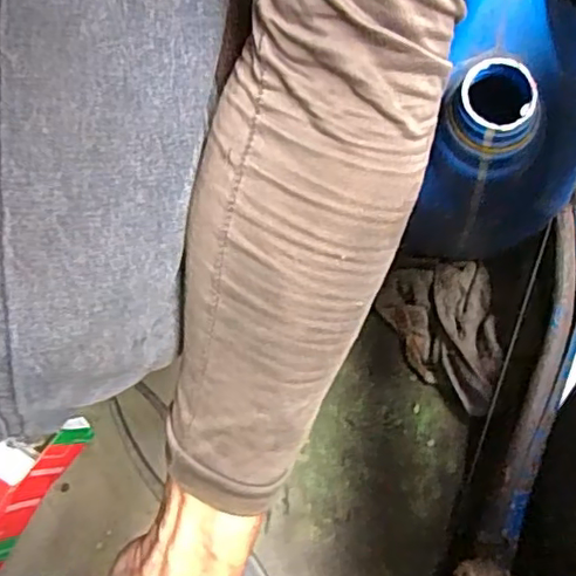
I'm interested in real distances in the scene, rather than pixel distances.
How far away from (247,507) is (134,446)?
39.2cm

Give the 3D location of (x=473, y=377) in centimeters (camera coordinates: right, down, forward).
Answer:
(16.4, 7.9, 57.3)

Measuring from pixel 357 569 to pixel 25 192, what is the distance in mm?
488

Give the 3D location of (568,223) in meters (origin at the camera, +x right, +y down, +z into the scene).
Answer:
(0.205, -0.047, 0.460)

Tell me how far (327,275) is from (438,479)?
0.40 meters

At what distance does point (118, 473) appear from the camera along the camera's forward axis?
67.2 cm

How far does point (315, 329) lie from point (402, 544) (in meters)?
0.40

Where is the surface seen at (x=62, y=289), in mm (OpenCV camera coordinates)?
(-81, 0, 258)

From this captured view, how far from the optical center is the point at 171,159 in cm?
28.1

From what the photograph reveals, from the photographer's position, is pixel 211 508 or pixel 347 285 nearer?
pixel 347 285

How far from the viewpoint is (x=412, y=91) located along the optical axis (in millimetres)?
245

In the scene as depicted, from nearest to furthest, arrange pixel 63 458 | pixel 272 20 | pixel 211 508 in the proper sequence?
pixel 272 20 → pixel 211 508 → pixel 63 458

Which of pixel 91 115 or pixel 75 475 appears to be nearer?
pixel 91 115

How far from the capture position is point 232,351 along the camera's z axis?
0.29 meters

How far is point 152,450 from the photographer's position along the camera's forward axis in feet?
2.18

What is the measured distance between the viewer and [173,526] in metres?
0.31

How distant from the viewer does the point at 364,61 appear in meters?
0.24

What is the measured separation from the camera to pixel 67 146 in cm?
25.7

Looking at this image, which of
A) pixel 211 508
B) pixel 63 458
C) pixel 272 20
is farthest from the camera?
pixel 63 458

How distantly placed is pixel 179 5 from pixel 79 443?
0.49m

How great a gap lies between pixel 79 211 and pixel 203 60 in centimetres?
8.9

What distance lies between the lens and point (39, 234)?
25.2 cm
